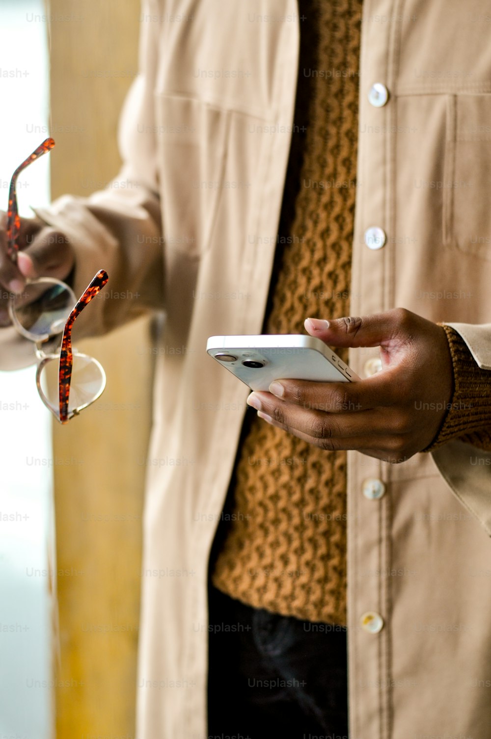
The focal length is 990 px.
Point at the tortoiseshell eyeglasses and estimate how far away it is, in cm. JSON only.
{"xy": [53, 320], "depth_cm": 81.2}
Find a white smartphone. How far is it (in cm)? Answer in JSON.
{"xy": [279, 359], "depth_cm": 67.2}
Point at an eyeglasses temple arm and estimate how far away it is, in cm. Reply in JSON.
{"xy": [67, 342], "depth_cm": 70.8}
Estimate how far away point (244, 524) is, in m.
0.95
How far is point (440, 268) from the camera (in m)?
0.87
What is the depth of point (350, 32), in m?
0.90
